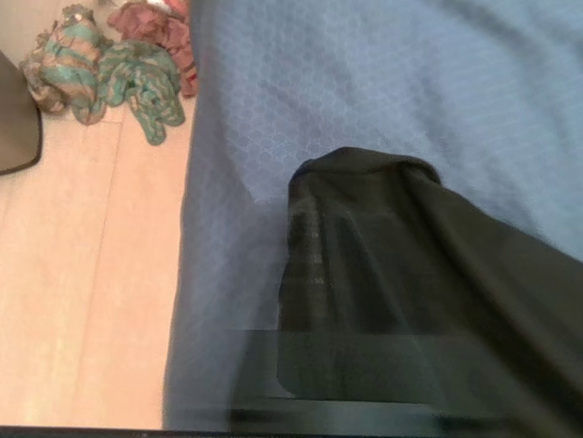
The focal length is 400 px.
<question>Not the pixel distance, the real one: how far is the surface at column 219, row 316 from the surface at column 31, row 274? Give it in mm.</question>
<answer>784</answer>
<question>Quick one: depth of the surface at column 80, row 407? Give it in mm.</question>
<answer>743</answer>
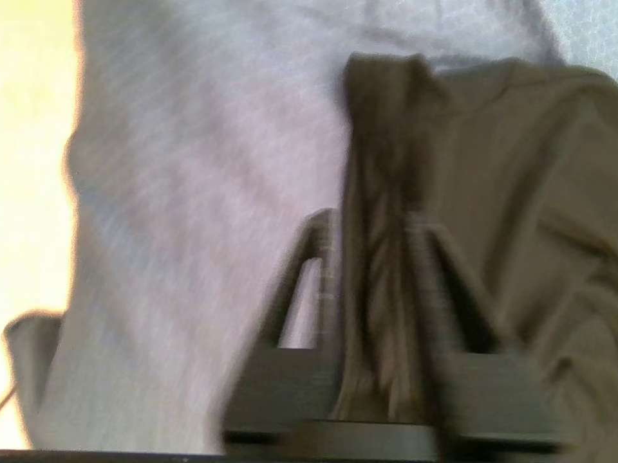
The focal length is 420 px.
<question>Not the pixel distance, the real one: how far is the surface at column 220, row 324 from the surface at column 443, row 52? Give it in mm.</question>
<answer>177</answer>
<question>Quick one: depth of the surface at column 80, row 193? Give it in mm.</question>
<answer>222</answer>
